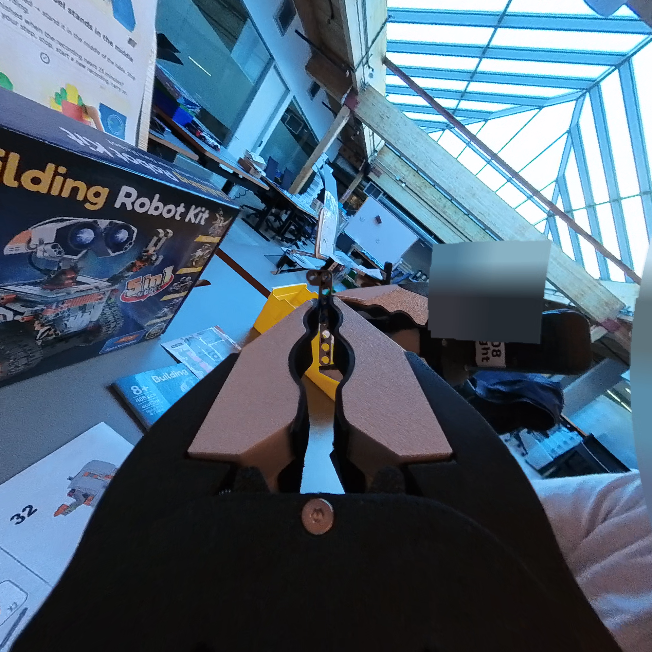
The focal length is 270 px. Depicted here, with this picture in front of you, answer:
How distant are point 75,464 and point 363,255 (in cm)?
396.5

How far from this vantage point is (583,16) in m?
3.523

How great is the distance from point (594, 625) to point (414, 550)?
27 millimetres

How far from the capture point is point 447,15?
169.77 inches

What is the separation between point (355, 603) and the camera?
1.60 inches

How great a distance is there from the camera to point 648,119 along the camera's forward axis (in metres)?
3.986

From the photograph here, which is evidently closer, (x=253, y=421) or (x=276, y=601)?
(x=276, y=601)

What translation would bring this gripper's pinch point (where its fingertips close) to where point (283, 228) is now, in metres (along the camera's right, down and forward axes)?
(-0.767, -1.749, 4.772)

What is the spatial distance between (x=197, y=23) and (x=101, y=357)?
555.7cm

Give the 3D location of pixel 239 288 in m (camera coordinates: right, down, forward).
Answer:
(-0.224, -0.098, 0.705)

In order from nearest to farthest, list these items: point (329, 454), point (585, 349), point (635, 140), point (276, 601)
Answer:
1. point (276, 601)
2. point (585, 349)
3. point (329, 454)
4. point (635, 140)

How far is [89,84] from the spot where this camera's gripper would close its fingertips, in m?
0.319

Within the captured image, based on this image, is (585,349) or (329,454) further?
(329,454)

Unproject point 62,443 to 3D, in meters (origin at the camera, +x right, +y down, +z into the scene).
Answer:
(-0.228, 0.102, 0.238)

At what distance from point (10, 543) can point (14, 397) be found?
0.120 metres

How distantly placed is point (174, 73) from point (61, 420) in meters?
5.431

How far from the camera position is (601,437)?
4818mm

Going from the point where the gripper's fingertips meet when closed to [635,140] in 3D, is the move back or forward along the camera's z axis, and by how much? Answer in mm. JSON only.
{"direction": "forward", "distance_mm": 4158}

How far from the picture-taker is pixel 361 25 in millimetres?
4253

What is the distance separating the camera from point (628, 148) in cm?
447.0

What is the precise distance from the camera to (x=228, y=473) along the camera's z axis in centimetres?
6.1

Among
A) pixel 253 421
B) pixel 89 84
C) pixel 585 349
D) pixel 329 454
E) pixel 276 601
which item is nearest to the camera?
pixel 276 601

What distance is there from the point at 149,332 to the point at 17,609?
0.265 metres

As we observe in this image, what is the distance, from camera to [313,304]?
0.413ft

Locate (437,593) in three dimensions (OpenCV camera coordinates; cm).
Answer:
(1.7, 4.0, 4.1)

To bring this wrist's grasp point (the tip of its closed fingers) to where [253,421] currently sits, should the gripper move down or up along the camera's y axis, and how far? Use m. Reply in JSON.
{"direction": "down", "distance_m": 0.040}

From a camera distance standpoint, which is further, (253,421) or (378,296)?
(378,296)
